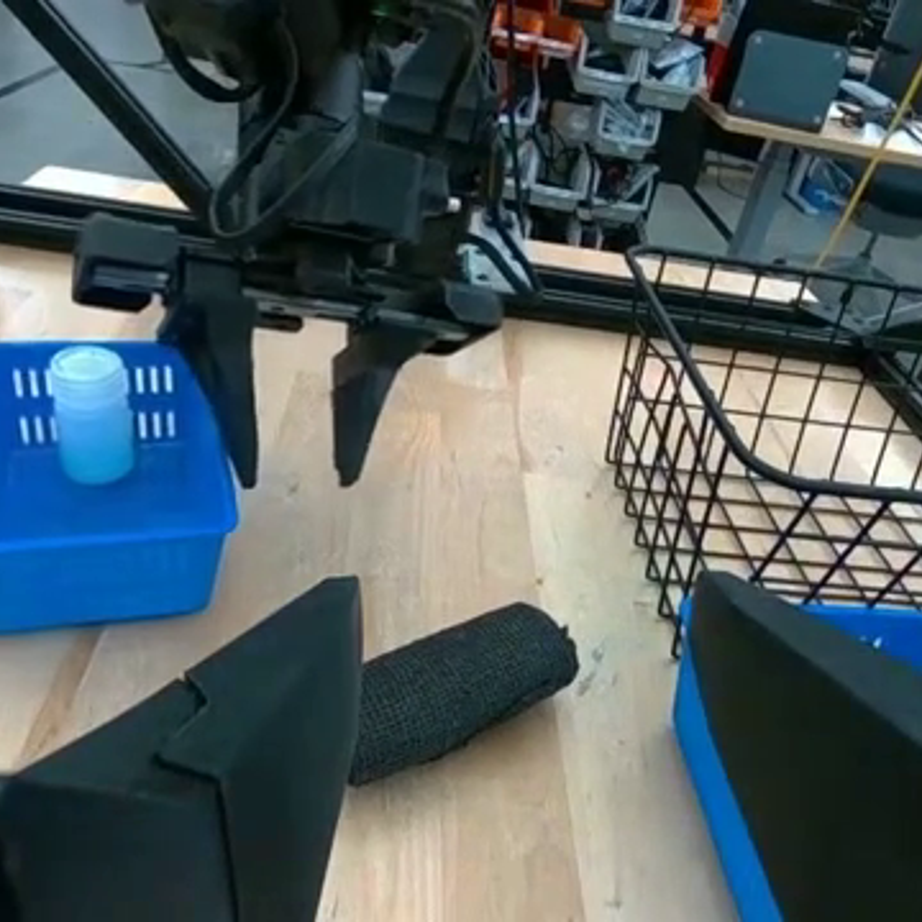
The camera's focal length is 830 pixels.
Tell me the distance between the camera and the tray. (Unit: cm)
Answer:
29.4
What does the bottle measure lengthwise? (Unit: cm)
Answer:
6.8
